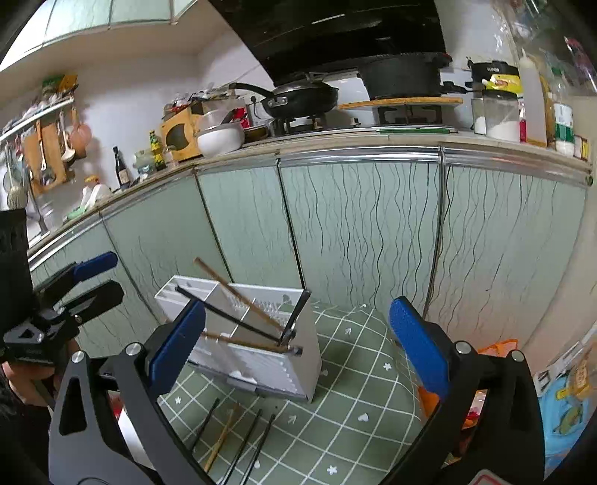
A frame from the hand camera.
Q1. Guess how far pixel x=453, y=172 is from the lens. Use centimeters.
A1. It's 39 centimeters away.

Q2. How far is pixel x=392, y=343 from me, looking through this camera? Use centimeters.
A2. Its depth is about 38 centimeters.

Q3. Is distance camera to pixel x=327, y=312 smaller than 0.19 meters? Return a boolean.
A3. false

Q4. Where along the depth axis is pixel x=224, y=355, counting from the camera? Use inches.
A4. Maybe 11 inches.

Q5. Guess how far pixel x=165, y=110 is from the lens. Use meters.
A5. Around 1.07 meters.

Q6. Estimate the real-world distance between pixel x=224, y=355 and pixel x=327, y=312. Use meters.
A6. I get 0.26 meters.

